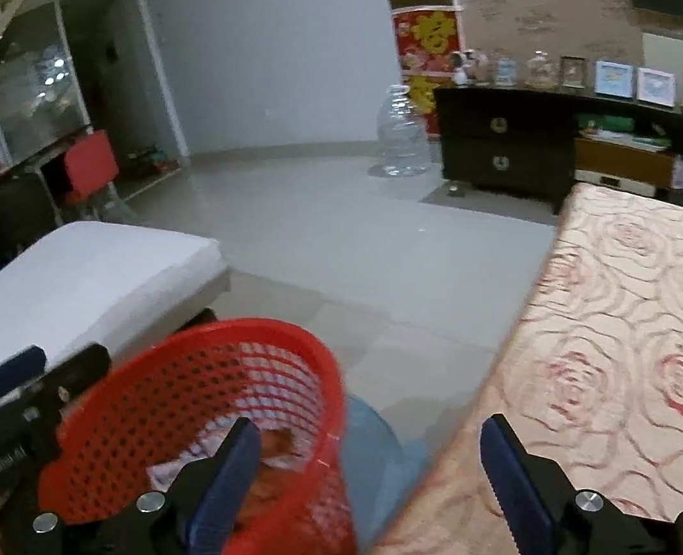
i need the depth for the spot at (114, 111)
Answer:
3815 millimetres
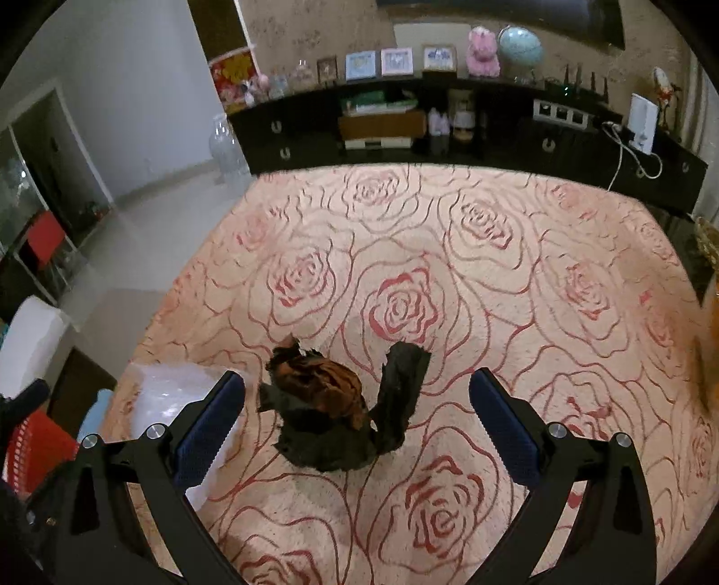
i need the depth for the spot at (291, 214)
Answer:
320 millimetres
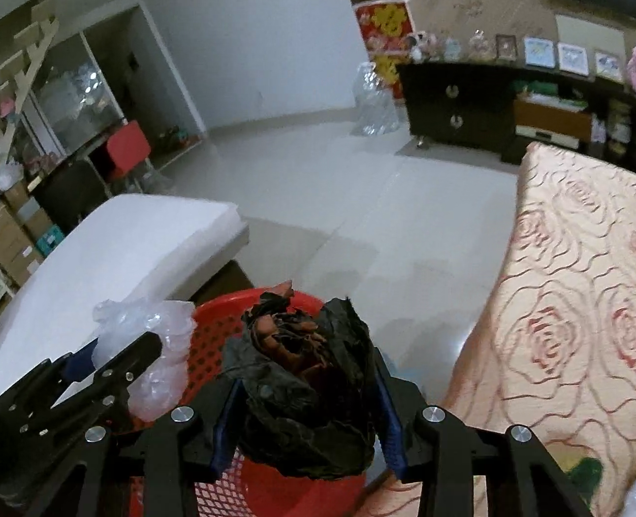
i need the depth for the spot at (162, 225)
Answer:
499 millimetres
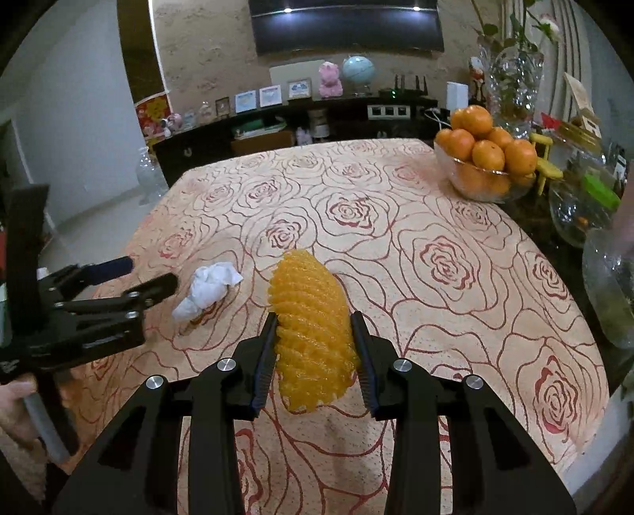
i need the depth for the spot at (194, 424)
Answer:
49 millimetres
